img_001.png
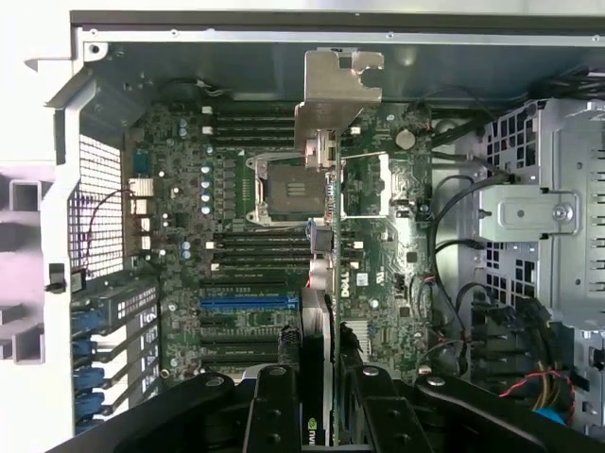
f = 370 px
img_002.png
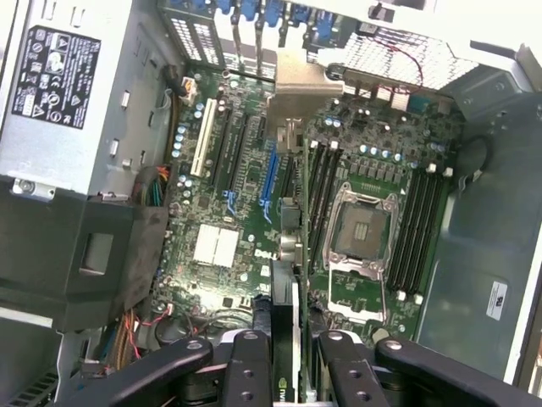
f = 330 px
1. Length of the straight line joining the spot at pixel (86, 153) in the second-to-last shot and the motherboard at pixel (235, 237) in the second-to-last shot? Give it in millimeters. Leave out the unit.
155
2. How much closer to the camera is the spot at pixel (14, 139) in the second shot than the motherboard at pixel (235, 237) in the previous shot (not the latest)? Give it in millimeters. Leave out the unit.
154
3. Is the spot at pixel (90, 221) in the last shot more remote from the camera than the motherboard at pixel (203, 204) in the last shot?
no
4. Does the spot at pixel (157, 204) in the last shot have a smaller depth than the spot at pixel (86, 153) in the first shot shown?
no
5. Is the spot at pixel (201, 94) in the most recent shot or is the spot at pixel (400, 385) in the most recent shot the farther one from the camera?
spot at pixel (201, 94) in the most recent shot
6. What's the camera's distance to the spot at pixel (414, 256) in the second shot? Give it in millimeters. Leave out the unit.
382
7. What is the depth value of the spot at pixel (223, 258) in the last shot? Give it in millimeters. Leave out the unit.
372
